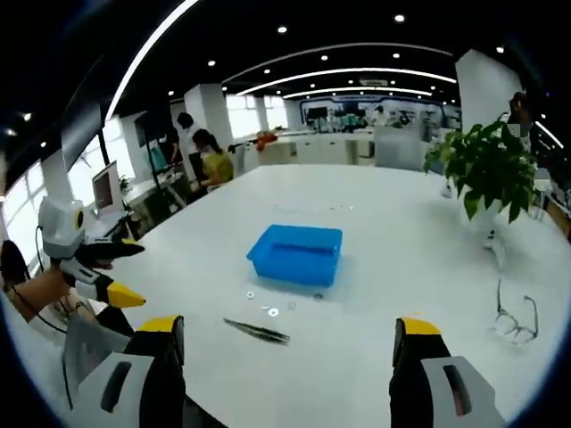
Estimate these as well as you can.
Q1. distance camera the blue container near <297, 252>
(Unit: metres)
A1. About 0.415 m

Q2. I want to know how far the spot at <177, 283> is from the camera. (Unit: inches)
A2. About 14.8 in

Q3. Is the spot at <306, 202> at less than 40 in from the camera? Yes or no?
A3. Yes

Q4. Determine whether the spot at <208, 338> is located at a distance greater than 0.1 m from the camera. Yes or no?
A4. Yes

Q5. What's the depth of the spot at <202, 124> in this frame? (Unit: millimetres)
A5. About 3280 mm

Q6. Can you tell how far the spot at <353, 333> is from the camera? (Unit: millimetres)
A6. About 236 mm

